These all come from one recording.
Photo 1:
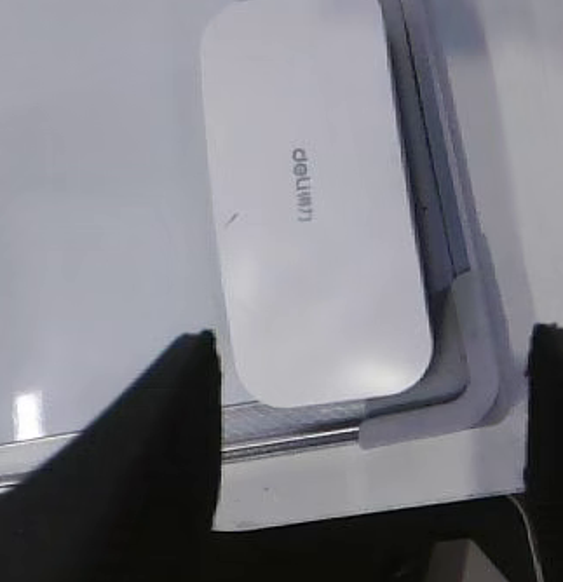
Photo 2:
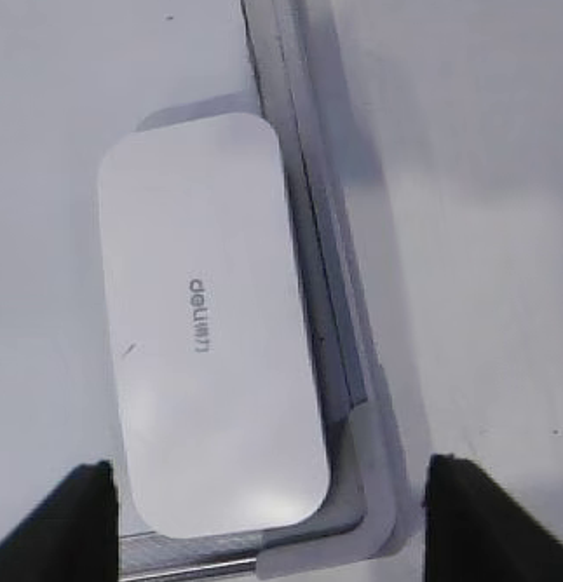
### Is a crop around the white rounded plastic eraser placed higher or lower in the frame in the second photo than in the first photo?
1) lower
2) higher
1) lower

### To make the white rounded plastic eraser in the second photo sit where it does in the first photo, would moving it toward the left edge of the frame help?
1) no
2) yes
1) no

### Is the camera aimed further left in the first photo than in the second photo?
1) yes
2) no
1) yes

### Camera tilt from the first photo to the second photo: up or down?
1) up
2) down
1) up

